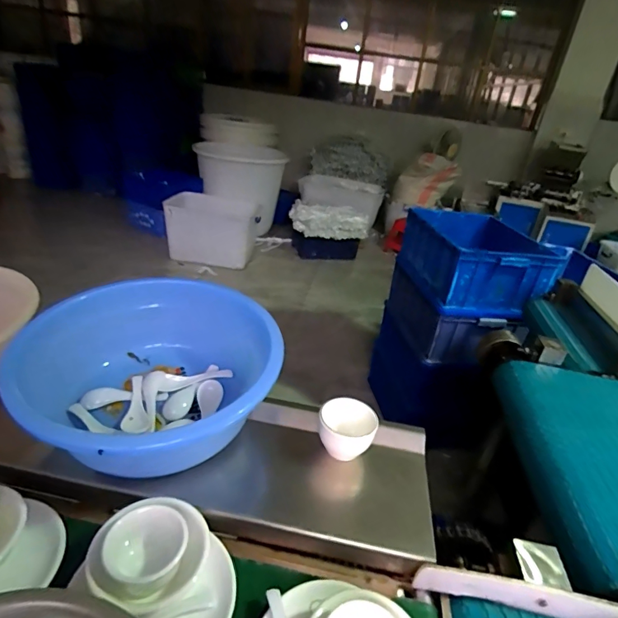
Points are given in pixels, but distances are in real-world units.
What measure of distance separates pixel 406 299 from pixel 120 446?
1613 mm

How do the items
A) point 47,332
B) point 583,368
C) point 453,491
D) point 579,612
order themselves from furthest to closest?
point 453,491
point 583,368
point 47,332
point 579,612

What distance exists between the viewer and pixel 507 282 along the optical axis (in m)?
1.47

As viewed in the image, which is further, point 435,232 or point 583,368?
point 435,232

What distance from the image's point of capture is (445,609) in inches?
18.04

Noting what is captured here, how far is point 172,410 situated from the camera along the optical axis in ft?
1.96

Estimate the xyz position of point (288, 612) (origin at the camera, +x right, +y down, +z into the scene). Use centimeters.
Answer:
(-2.0, 30.1, 42.0)

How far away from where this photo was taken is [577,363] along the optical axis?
1025 millimetres

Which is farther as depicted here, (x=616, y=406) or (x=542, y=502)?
(x=616, y=406)

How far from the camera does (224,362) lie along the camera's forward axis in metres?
0.67

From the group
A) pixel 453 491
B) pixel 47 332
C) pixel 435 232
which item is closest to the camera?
pixel 47 332

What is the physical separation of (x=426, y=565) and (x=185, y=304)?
481 millimetres

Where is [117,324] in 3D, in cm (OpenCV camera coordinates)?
(-29.7, 2.5, 65.8)

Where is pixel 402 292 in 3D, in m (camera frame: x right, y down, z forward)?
(0.423, -0.075, 1.919)

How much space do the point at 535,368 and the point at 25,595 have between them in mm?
939

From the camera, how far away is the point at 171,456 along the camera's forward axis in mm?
513

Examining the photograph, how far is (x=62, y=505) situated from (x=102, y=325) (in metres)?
0.25

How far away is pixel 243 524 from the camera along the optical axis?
1.608 ft

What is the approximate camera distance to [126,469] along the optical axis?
1.650 ft

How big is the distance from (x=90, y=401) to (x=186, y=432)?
229 millimetres

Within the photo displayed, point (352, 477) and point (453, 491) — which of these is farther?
point (453, 491)

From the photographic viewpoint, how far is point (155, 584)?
411mm

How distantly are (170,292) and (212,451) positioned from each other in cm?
26.1
